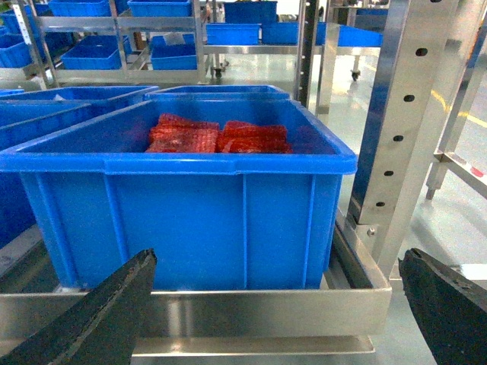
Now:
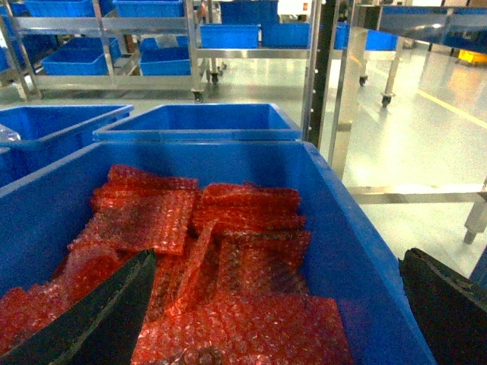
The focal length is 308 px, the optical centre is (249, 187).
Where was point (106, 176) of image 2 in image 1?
[157, 120]
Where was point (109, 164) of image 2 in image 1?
[158, 114]
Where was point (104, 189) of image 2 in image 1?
[157, 128]
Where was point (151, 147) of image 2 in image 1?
[186, 102]
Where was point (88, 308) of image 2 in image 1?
on the gripper
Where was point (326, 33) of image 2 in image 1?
[310, 26]
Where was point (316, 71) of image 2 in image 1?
[303, 55]
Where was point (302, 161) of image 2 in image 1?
[289, 110]
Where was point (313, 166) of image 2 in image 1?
[294, 108]
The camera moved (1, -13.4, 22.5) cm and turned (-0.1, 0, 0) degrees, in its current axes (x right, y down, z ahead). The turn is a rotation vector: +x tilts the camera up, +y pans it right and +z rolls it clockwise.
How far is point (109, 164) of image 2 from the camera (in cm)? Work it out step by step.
In image 1: (158, 114)
Lens distortion: small
Without the rotation = (158, 114) rotated by (0.1, 0, 0) degrees = (158, 113)
Parallax in y = 113 - 164 = -51 px
Pixels from centre = 113 - 187 = -74 px
Depth = (focal length * move down - pixels from centre * move ahead) / parallax = (308 * (-13.4) - (-74) * 22.5) / (-51) = (-4127.2 - (-1665)) / (-51) = -2462.2 / (-51) = 48.3 cm
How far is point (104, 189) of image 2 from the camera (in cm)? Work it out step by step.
In image 1: (157, 128)
Lens distortion: small
Without the rotation = (157, 128) rotated by (0.1, 0, 0) degrees = (157, 127)
Parallax in y = 127 - 189 = -62 px
Pixels from centre = 127 - 187 = -60 px
Depth = (focal length * move down - pixels from centre * move ahead) / parallax = (308 * (-13.4) - (-60) * 22.5) / (-62) = (-4127.2 - (-1350)) / (-62) = -2777.2 / (-62) = 44.8 cm
